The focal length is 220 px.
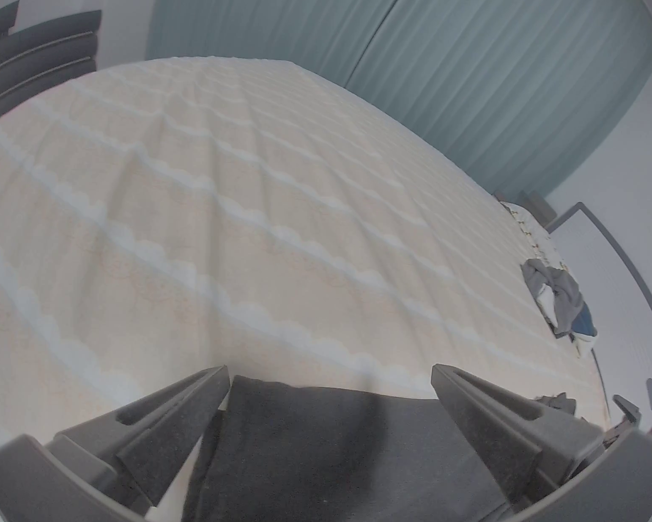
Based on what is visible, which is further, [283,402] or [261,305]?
[261,305]

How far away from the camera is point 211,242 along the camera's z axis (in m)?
0.146

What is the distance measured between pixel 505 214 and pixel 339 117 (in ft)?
3.439

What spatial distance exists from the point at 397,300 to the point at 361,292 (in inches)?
1.61

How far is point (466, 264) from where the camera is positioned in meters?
0.320

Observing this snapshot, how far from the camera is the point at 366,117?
0.635 meters

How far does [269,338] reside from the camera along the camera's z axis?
5.06 inches

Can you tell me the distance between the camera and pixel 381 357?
0.155 metres

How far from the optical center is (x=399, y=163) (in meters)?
0.464

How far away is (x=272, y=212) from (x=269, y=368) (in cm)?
13.0

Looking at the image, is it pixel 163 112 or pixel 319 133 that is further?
pixel 319 133

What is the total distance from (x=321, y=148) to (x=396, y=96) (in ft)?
3.965

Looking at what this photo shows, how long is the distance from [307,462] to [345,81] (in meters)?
1.558

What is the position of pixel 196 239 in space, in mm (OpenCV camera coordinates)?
(-92, -15, 142)

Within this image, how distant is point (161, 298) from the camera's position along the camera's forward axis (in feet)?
0.360

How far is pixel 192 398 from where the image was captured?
0.062 metres

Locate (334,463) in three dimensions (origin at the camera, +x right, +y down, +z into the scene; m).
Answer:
(0.004, 0.108, 0.090)

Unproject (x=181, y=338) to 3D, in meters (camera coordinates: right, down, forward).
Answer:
(-0.080, 0.043, 0.104)

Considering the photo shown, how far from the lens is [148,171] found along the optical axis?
15.2cm

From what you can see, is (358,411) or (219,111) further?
(219,111)

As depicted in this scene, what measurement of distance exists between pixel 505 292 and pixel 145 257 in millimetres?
529

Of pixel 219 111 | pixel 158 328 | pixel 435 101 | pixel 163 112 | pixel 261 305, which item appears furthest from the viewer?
pixel 435 101

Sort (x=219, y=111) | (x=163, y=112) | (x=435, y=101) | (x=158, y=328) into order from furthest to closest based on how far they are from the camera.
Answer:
(x=435, y=101) > (x=219, y=111) > (x=163, y=112) > (x=158, y=328)
